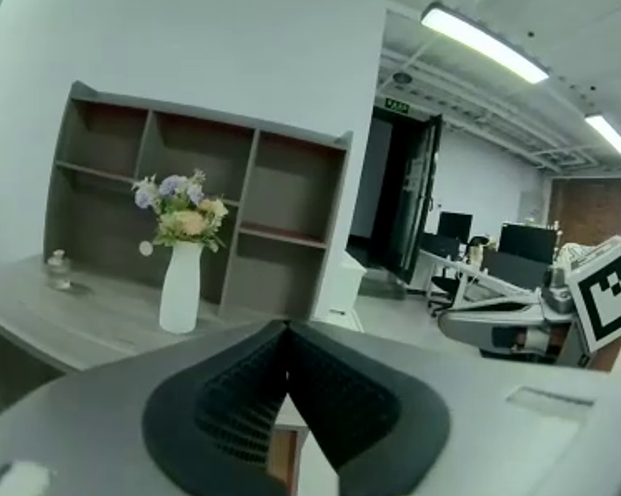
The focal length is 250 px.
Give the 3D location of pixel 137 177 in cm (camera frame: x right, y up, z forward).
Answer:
(-45.8, 17.4, 55.6)

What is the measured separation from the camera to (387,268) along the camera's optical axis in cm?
382.8

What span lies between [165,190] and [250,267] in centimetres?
36.9

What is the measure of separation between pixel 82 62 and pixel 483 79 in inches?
135.38

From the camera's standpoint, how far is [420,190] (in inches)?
126.35

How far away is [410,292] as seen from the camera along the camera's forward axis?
144.85 inches

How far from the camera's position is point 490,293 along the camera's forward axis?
236.3cm

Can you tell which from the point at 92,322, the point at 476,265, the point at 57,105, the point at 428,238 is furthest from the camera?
the point at 428,238

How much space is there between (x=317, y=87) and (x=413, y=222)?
2944 millimetres

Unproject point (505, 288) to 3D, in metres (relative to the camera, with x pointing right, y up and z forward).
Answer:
(1.720, -0.420, 2.004)

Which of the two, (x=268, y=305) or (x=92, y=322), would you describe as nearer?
(x=92, y=322)

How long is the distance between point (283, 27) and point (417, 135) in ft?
10.987

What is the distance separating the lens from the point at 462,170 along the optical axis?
341.9cm

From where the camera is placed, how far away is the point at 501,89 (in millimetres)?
2197

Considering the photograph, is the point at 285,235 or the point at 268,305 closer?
the point at 285,235

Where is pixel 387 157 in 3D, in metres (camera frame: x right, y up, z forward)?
(1.218, 1.376, 3.686)

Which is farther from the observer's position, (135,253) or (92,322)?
(135,253)

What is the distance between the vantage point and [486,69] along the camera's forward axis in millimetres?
1946

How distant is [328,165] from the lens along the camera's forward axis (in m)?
0.745

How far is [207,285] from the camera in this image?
0.755 meters

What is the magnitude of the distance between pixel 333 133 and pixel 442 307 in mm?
3164

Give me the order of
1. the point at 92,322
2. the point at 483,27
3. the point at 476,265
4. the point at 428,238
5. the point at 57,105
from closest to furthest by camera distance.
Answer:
the point at 92,322 → the point at 57,105 → the point at 483,27 → the point at 476,265 → the point at 428,238

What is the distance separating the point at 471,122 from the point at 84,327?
4.464 m
